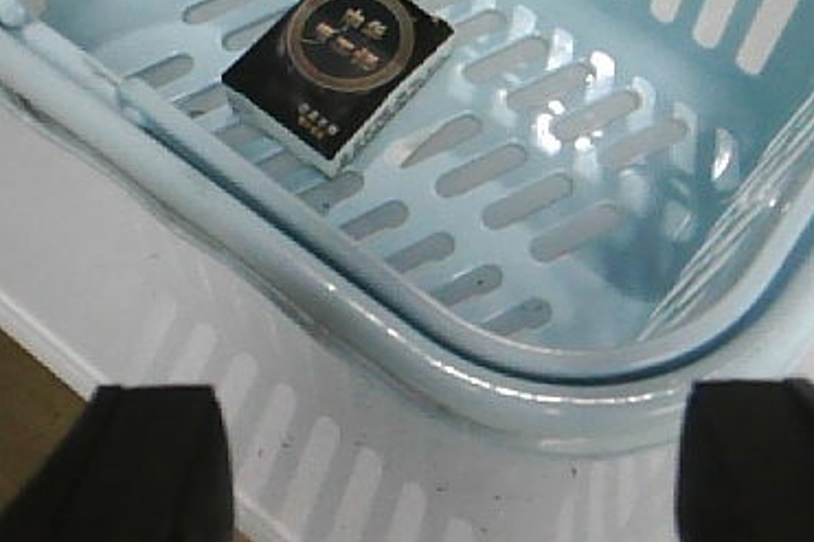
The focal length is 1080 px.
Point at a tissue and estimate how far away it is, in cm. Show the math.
Position in the image: (338, 62)
Endpoints: (284, 15), (393, 113)
Size in pixels = √((393 - 284)² + (113 - 15)²) = 147 px
Real size ≈ 5.9 cm
Distance = focal length × real size / size in pixels = 1080 × 5.9 / 147 = 43.3 cm
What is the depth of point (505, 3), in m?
0.45
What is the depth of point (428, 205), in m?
0.41
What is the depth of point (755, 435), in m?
0.10
